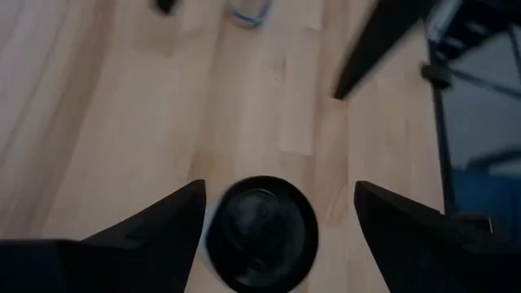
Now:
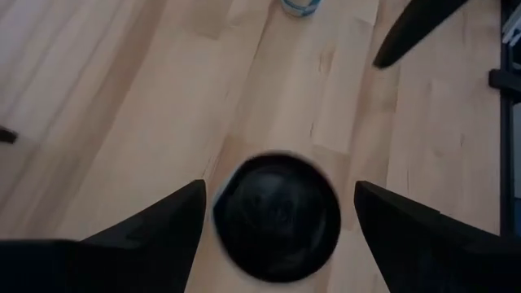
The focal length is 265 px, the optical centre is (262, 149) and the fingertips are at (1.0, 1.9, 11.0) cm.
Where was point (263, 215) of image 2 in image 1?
[250, 237]
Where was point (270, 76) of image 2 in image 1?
[230, 89]
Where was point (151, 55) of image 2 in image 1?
[106, 77]
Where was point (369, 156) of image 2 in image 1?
[331, 155]
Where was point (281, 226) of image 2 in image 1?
[265, 245]
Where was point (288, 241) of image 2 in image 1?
[272, 256]
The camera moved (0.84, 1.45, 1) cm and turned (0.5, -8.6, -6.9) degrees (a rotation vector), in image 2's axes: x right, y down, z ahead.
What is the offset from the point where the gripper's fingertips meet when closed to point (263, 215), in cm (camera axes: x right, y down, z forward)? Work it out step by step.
Match in image 1: (250, 237)
Lens distortion: small
Corrected for the turn = (250, 237) rotated by (-0.5, 8.6, 6.9) degrees = (279, 240)
Shift in y = 240 - 215 = 25 px
Pixels from centre = 240 - 149 = 91 px
Depth = (focal length · move down - pixels from centre · move ahead) / shift = (265 · 1.45 - 91 · 1) / 25 = (384.25 - 91) / 25 = 293.25 / 25 = 11.7 cm
Right of the camera = (x - centre x) · depth / focal length = (263 - 262) · 11.7 / 265 = 0.0 cm
Down from the camera = (y - centre y) · depth / focal length = (215 - 149) · 11.7 / 265 = 2.9 cm
Offset = (right, down, depth) - fingertips = (0.0, 2.9, 11.7) - (1.0, 1.9, 11.0) = (-1.0, 1.0, 0.7) cm
Between the fingers? maybe
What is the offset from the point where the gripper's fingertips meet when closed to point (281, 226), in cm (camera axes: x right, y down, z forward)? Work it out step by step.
Match in image 1: (265, 245)
Lens distortion: small
Corrected for the turn = (265, 245) rotated by (-0.5, 8.6, 6.9) degrees = (293, 251)
Shift in y = 251 - 226 = 25 px
Pixels from centre = 251 - 149 = 102 px
Depth = (focal length · move down - pixels from centre · move ahead) / shift = (265 · 1.45 - 102 · 1) / 25 = (384.25 - 102) / 25 = 282.25 / 25 = 11.3 cm
Right of the camera = (x - centre x) · depth / focal length = (281 - 262) · 11.3 / 265 = 0.8 cm
Down from the camera = (y - centre y) · depth / focal length = (226 - 149) · 11.3 / 265 = 3.3 cm
Offset = (right, down, depth) - fingertips = (0.8, 3.3, 11.3) - (1.0, 1.9, 11.0) = (-0.2, 1.4, 0.3) cm
Between the fingers? maybe
